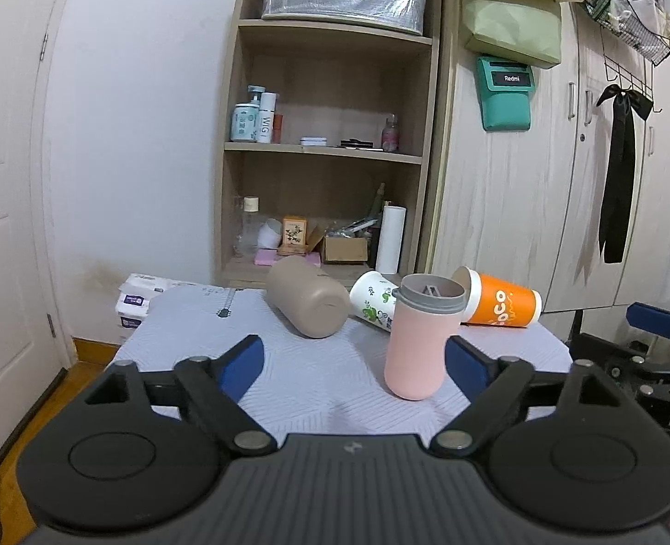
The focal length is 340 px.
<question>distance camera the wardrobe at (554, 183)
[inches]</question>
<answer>About 28.9 in</answer>
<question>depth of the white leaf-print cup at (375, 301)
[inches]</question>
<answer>About 16.9 in</answer>
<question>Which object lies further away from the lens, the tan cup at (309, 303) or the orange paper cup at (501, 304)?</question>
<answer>The orange paper cup</answer>
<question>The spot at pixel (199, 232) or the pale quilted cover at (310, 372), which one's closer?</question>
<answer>The pale quilted cover at (310, 372)</answer>
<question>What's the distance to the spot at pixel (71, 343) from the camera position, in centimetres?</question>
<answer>About 119.8 cm</answer>
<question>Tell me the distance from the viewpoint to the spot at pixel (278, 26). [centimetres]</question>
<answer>About 63.2 cm</answer>
